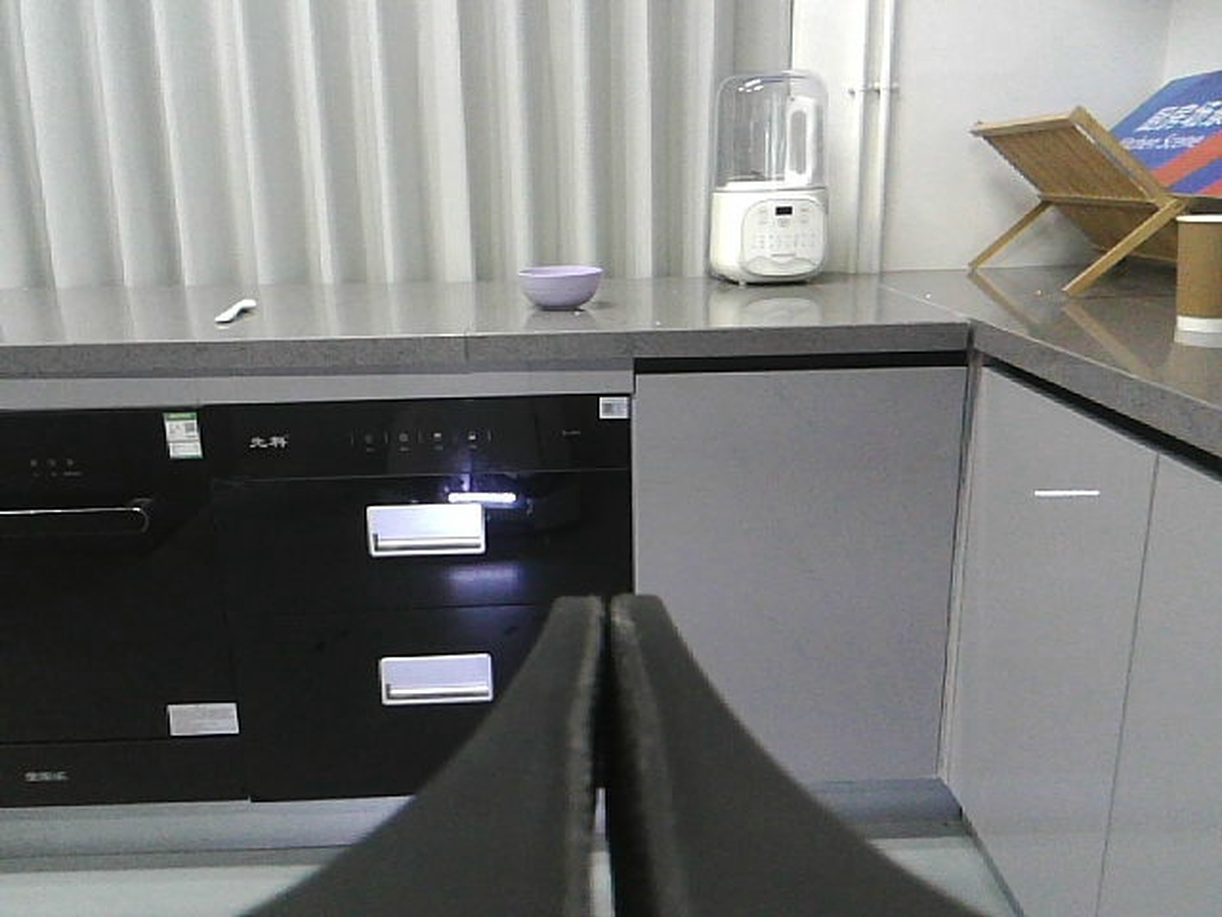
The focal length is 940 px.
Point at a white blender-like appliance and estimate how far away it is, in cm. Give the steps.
Position in the image: (770, 186)
Opposite edges: (767, 73), (767, 281)
Size in pixels = 281 - 73 = 208 px
Actual size ~ 35.8 cm
Depth = focal length * actual size / size in pixels = 940 * 35.8 / 208 = 161.8 cm
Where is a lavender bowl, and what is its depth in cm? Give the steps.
Position in the image: (558, 285)
Opposite edges: (522, 287), (596, 287)
Size in pixels = 596 - 522 = 74 px
Actual size ~ 11.2 cm
Depth = focal length * actual size / size in pixels = 940 * 11.2 / 74 = 142.3 cm
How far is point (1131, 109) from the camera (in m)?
1.791
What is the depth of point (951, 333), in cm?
126.3
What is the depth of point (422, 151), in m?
1.830
